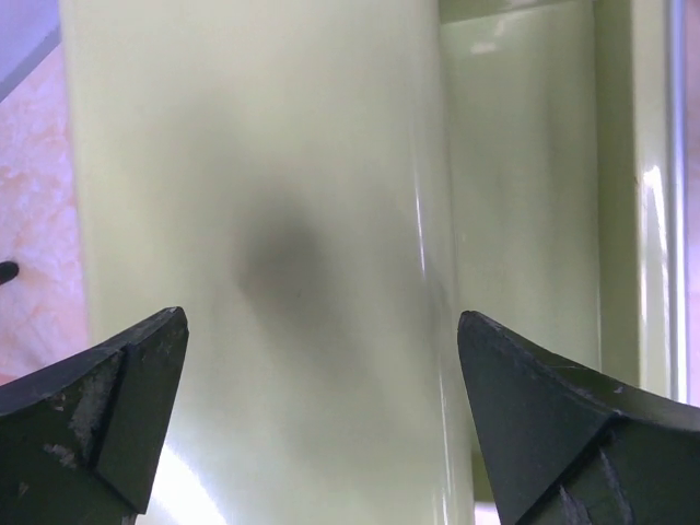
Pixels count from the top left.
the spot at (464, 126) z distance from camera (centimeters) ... 25.5
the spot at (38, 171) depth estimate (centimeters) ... 43.9
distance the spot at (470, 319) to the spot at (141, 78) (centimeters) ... 14.8
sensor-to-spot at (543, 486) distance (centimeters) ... 9.4
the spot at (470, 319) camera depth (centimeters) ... 14.0
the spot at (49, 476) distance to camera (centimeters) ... 7.3
